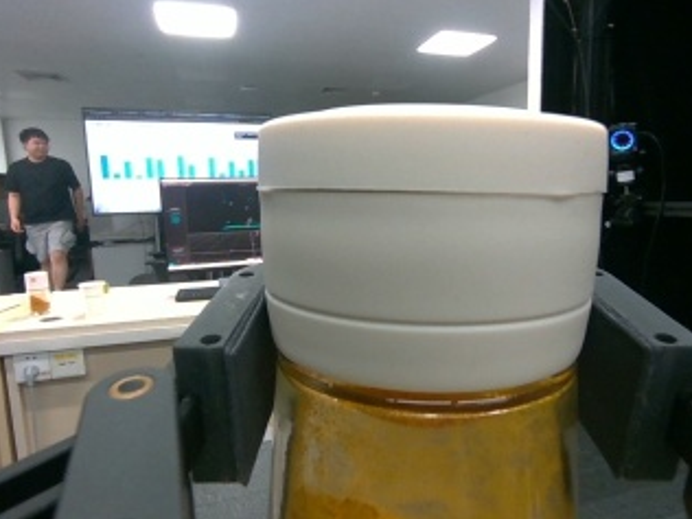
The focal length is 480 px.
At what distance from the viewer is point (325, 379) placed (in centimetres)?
7.1

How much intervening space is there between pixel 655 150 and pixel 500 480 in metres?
1.174

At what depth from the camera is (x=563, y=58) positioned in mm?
1062

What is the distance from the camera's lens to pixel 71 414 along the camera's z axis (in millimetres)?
1323

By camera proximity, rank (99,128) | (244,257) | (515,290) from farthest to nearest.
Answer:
(99,128), (244,257), (515,290)

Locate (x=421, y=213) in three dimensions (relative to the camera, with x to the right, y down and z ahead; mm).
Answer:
(10, -6, 60)

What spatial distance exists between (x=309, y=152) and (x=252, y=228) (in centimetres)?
165.3

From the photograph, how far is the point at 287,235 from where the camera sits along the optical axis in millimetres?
71

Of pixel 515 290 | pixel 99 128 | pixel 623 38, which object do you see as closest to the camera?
pixel 515 290

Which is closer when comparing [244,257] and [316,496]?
[316,496]

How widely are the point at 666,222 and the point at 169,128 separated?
3693 millimetres

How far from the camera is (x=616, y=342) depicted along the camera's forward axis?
73 millimetres

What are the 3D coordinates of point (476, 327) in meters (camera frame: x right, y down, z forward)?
(0.018, 0.009, 0.063)

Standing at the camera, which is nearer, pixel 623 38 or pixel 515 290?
pixel 515 290

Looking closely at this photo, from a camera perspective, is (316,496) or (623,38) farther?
(623,38)

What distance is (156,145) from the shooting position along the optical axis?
3871 millimetres

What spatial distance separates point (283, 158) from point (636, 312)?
62mm

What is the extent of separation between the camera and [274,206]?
0.072 meters

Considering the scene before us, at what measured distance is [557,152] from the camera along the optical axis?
61 millimetres

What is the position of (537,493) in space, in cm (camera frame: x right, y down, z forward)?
(2.9, 3.6, 7.1)

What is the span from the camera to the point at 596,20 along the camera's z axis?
100.3 centimetres

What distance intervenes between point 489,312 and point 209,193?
66.00 inches
